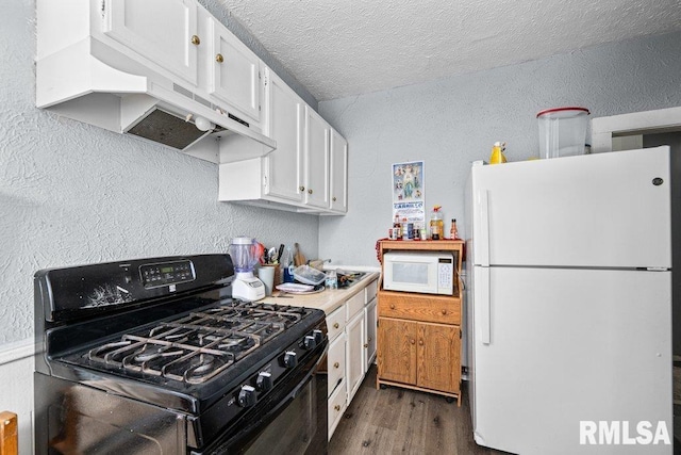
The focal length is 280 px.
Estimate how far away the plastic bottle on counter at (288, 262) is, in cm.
220.5
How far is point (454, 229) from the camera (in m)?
2.357
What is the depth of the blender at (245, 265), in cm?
163.8
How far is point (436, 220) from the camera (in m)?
2.401
